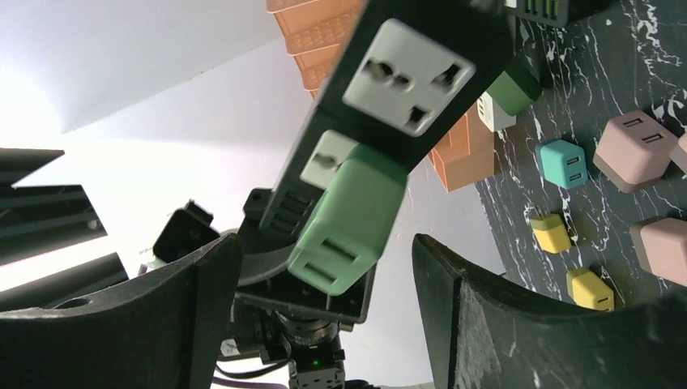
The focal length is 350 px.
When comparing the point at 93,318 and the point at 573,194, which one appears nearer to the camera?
the point at 93,318

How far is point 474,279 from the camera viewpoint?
9.0cm

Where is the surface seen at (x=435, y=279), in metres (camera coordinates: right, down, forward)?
(0.029, 0.026, 0.113)

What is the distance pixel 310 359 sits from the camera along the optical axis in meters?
0.324

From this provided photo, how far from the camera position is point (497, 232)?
2.521ft

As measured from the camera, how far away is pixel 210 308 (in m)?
0.112

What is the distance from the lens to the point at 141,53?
814 millimetres

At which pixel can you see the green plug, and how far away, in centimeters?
(348, 219), 11.8 centimeters

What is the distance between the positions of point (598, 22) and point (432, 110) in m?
0.233

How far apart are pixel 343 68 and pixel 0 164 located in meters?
1.892

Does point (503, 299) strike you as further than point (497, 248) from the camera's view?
No

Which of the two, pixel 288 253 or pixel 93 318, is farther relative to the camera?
pixel 288 253

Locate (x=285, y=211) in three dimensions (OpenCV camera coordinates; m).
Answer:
(-0.031, 0.007, 0.185)

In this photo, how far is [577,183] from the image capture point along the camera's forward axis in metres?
0.351

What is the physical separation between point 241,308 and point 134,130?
31.46 inches

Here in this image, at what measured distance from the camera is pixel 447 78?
0.387ft

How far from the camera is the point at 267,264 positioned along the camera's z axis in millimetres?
210

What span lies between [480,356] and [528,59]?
39.0 cm
